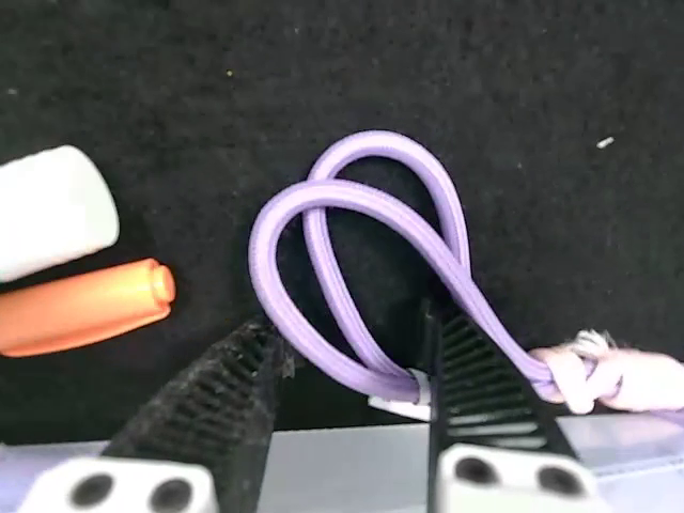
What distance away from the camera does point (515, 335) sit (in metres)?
0.144

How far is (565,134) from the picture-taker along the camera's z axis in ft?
0.416

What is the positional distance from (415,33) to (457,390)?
0.264 ft

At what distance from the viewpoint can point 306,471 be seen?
5.34 inches

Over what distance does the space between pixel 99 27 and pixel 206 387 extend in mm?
80

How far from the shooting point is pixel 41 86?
10.5cm

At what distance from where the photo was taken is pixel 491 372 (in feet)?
0.326

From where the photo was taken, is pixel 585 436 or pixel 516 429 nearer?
pixel 516 429

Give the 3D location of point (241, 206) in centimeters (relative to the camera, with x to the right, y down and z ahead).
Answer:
(-2.3, -1.1, 11.9)

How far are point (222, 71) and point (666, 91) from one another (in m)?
0.114

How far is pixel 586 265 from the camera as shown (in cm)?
14.0

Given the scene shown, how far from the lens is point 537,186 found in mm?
130

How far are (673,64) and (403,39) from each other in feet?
0.239

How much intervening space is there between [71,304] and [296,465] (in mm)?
73

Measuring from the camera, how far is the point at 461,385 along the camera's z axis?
97 millimetres

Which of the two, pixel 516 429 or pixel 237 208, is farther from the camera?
pixel 237 208

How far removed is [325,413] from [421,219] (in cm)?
6.3

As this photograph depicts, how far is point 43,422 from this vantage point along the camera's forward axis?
0.127 m

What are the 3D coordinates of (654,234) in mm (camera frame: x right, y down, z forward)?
(92, -5, 140)

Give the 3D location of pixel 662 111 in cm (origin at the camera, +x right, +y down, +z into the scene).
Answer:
(8.7, -3.7, 12.9)
